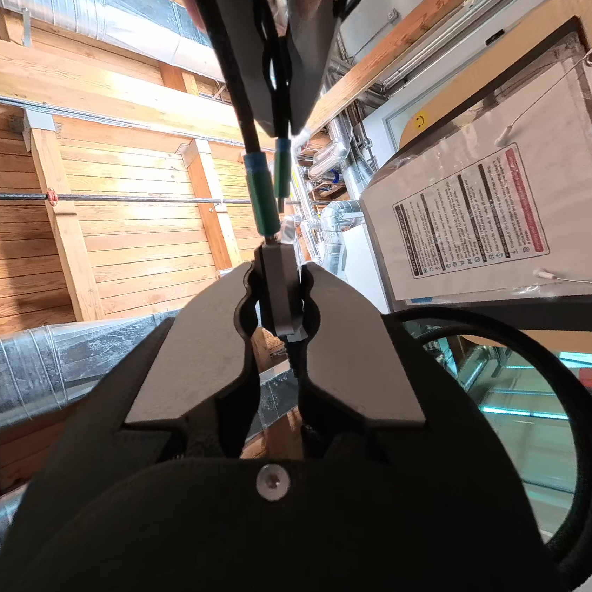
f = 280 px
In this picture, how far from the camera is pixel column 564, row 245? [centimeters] 30.2 cm.
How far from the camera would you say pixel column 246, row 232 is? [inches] 127.3 in.
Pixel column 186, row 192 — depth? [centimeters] 280.5 cm.
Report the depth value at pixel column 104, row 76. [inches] 74.6 in.
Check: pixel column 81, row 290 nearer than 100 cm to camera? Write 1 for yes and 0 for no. 0
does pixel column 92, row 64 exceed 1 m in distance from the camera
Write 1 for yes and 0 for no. 1
